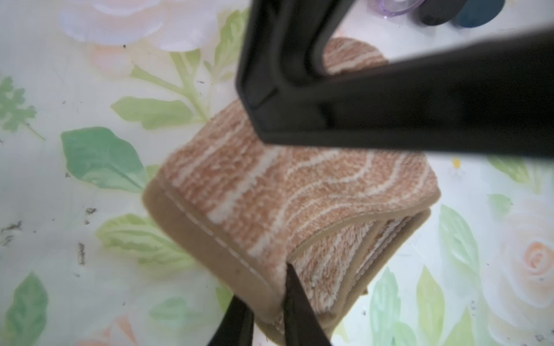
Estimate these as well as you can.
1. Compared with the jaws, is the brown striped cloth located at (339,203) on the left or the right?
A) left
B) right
B
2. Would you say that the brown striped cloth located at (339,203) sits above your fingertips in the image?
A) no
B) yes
B
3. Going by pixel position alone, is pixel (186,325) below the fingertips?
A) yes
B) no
A
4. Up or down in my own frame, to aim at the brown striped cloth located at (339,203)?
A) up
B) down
A
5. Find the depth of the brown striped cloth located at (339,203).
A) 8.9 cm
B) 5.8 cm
A
